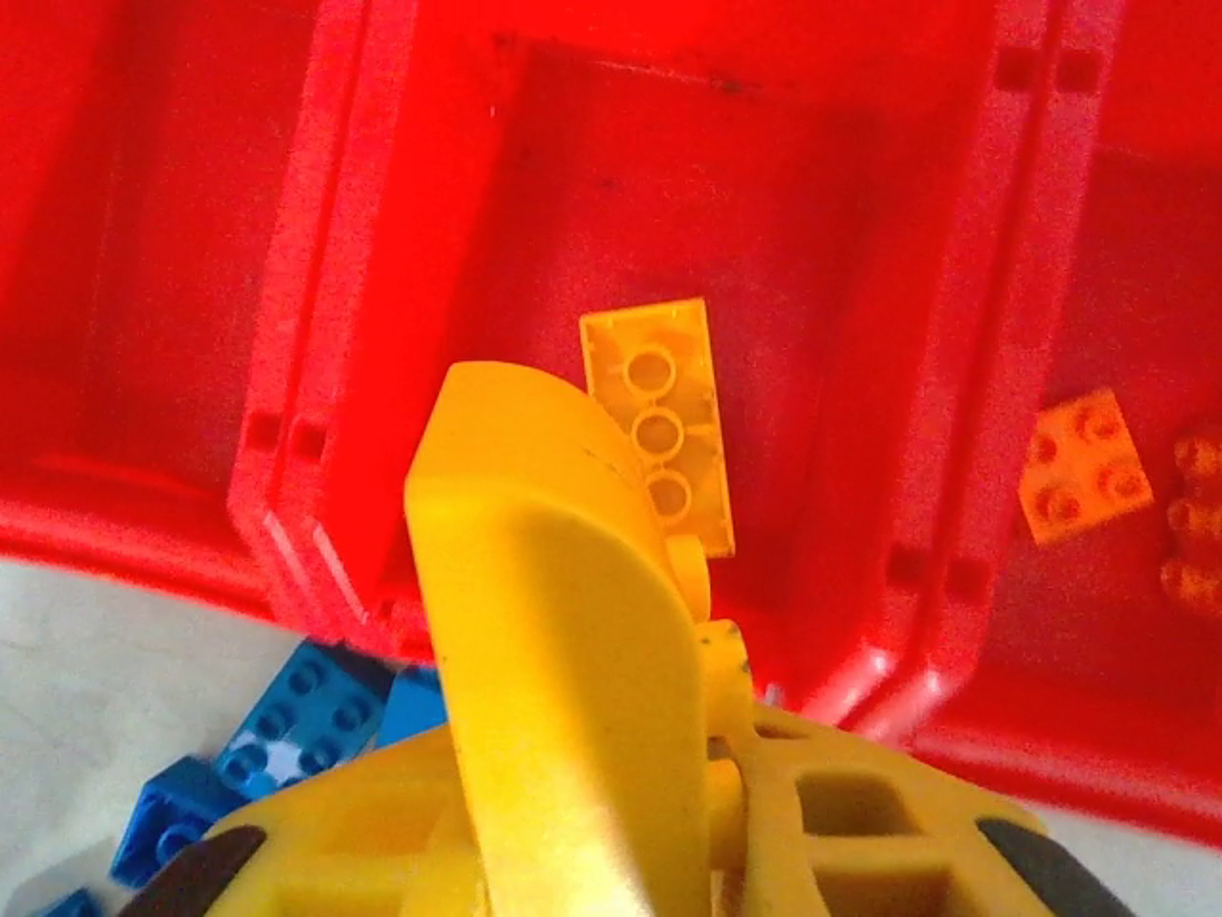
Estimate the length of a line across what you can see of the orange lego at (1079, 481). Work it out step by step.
Actual size ~ 3.3 cm
Edges: (1052, 409), (1096, 523)
Apparent size = sqrt((1096 - 1052)**2 + (523 - 409)**2) = 122 px
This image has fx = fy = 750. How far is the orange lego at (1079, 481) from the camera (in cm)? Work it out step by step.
Depth = focal length * actual size / apparent size = 750 * 3.3 / 122 = 20.3 cm
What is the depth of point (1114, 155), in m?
0.194
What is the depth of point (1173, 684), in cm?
20.3
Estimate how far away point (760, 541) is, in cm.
21.1
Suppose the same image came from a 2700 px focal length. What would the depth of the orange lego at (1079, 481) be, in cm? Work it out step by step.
Depth = focal length * actual size / apparent size = 2700 * 3.3 / 122 = 73.0 cm
